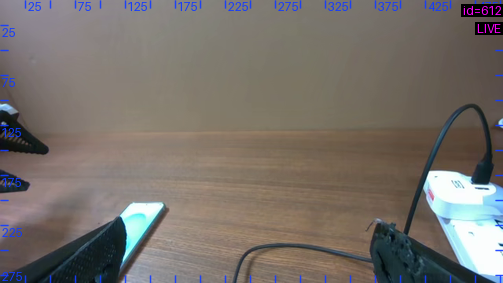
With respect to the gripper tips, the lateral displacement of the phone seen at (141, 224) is 6.3 inches to the left.
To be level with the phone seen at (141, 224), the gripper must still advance 8.5 inches.
